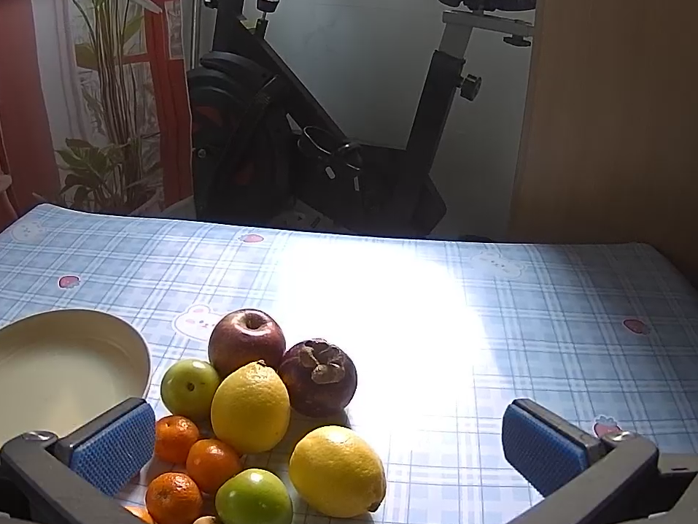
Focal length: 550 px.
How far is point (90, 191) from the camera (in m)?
1.128
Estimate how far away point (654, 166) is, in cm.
59.4
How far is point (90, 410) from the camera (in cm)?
40.3
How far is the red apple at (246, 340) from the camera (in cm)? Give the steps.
Actual span ~ 5.8 cm
Edge pixels: (208, 346), (283, 335)
Span in the image = sqrt((283 - 208)**2 + (346 - 335)**2) = 76 px
Distance = focal length * actual span / span in the image = 550 * 5.8 / 76 = 42.0 cm
